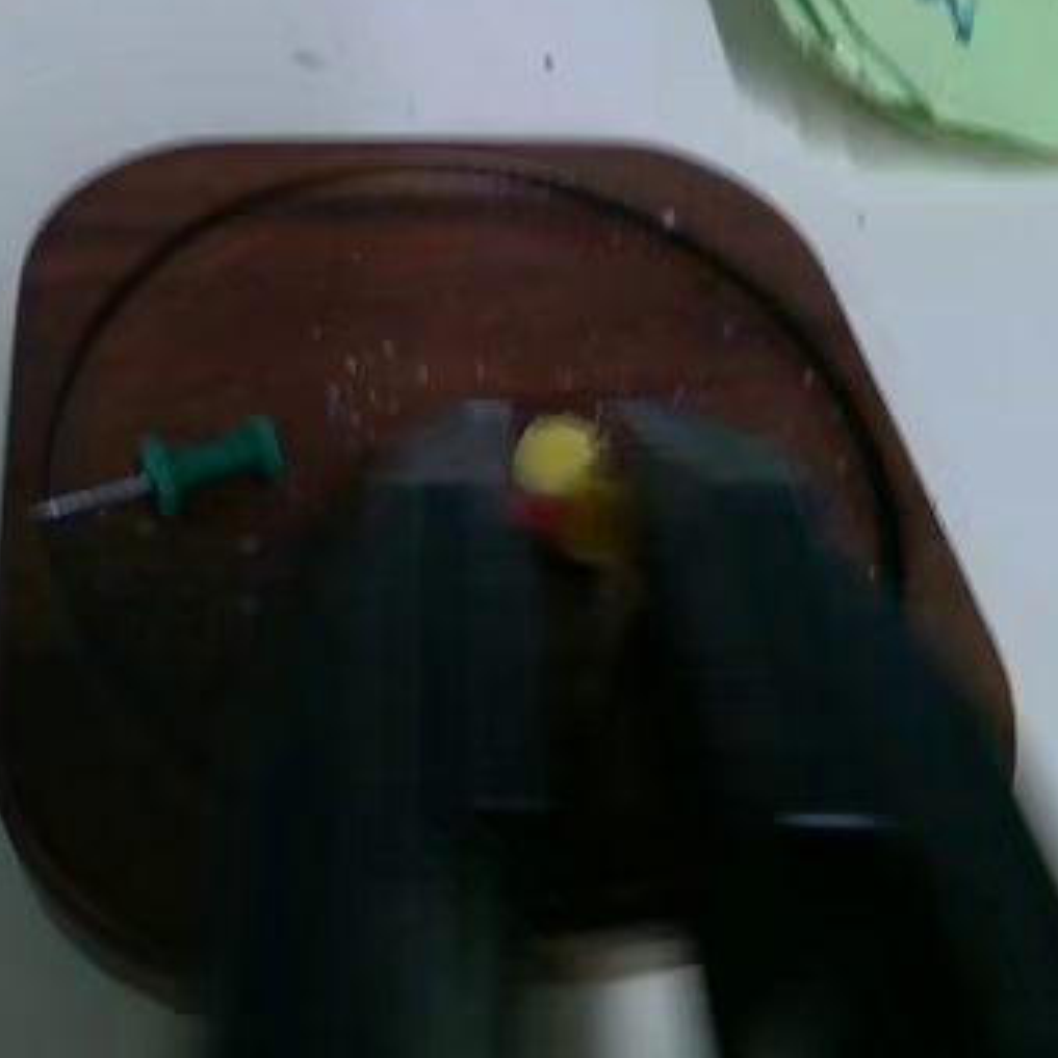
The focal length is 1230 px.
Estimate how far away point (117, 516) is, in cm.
11.3
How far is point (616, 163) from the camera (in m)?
0.152
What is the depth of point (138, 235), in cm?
13.6
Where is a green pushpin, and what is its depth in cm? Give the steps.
Location: (170, 475)
Edge pixels: (51, 497), (278, 454)
Apparent span = sqrt((278 - 51)**2 + (497 - 454)**2) = 231 px
Physical span ~ 2.1 cm
Distance from the camera = focal length * physical span / apparent span = 1230 * 2.1 / 231 = 11.2 cm
